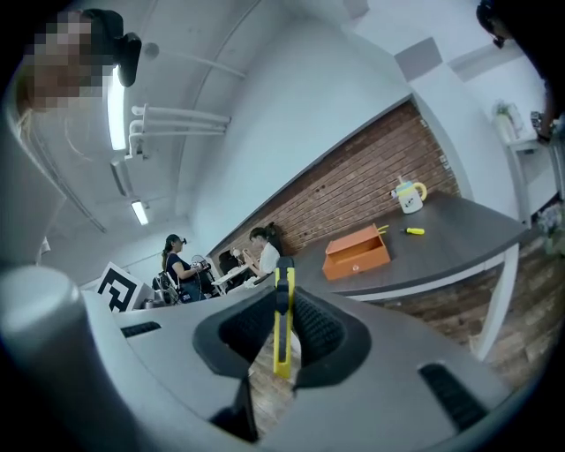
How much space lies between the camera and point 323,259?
2.333ft

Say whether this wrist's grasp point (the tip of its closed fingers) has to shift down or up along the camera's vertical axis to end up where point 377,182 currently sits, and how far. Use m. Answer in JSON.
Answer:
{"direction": "up", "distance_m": 0.385}

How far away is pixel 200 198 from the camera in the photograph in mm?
2875

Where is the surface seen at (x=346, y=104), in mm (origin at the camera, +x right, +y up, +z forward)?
(496, 917, 770)

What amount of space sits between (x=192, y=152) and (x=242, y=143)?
4.411ft

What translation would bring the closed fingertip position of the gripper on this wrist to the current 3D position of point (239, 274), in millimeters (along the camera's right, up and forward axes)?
(-667, -770, 1869)

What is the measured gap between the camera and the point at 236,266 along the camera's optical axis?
2411 millimetres

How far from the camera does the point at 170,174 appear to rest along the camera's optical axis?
7.666 feet

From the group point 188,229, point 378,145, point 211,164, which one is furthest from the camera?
point 188,229

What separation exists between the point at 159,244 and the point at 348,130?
5.091 m

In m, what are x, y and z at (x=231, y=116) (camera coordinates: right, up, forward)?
(-0.720, 1.522, 1.532)

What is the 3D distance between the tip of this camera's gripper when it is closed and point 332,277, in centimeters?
43.7

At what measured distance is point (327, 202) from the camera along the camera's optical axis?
1.254 metres

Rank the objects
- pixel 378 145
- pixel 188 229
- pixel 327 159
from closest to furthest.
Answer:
pixel 378 145, pixel 327 159, pixel 188 229

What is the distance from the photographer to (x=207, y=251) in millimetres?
3634

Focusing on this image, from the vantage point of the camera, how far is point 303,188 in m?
1.372

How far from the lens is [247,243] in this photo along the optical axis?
2324 millimetres

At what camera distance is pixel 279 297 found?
0.341 ft

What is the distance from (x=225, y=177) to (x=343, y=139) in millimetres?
1769

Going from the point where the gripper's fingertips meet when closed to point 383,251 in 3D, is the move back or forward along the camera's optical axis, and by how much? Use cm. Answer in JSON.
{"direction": "forward", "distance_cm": 26.1}

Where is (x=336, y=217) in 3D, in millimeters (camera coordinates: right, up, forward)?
(525, 52, 1232)

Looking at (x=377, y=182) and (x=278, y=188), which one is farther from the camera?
(x=278, y=188)

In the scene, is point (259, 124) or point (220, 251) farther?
point (220, 251)

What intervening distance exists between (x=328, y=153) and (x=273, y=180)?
647 millimetres

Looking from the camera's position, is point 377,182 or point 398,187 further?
point 377,182

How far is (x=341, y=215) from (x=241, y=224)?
1.660 m

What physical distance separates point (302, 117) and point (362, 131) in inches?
21.03
